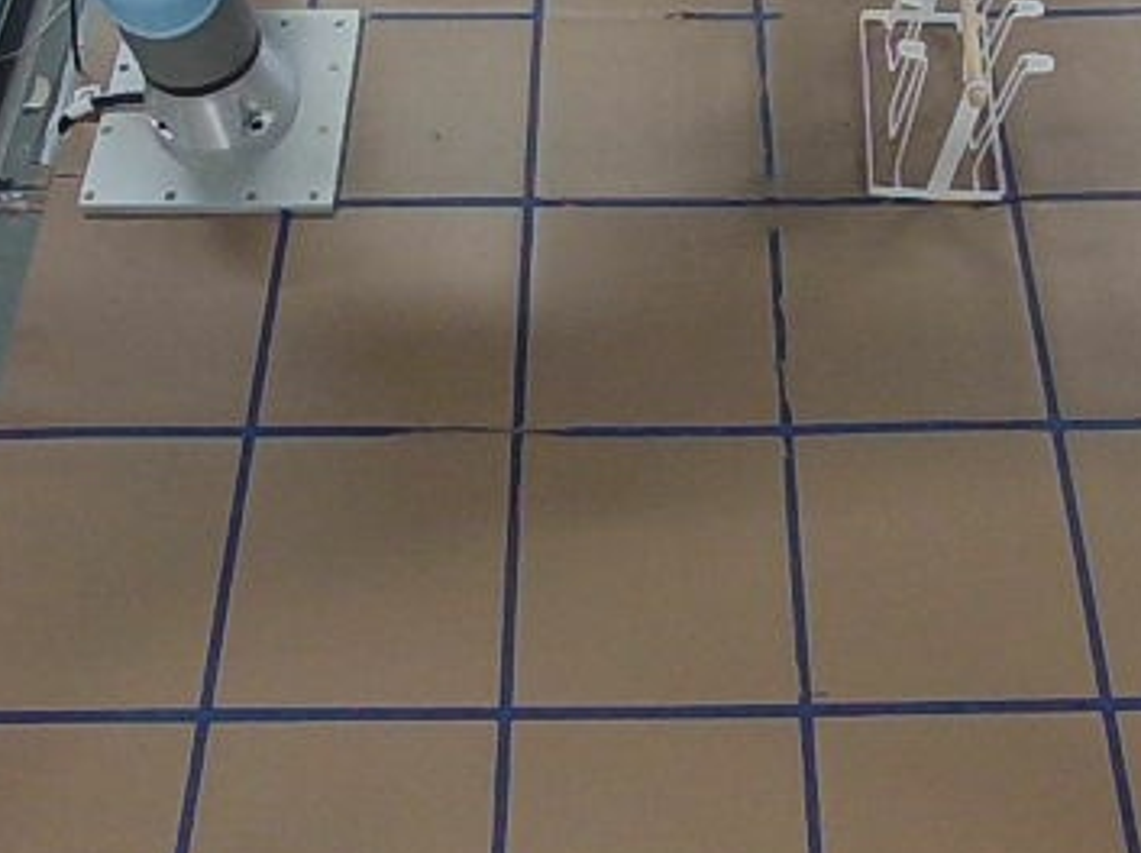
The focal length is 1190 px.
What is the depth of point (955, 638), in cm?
97.0
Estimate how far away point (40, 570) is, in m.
1.003
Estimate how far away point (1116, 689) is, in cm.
94.7
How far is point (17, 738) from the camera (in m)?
0.936
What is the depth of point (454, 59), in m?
1.270
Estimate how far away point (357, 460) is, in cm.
105.1
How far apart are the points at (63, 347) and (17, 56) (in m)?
1.461
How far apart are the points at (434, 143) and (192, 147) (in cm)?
23.8
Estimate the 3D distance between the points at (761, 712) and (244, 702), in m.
0.412
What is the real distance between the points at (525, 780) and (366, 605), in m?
0.192
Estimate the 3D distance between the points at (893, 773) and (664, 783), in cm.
17.7
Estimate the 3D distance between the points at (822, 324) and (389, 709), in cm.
50.2
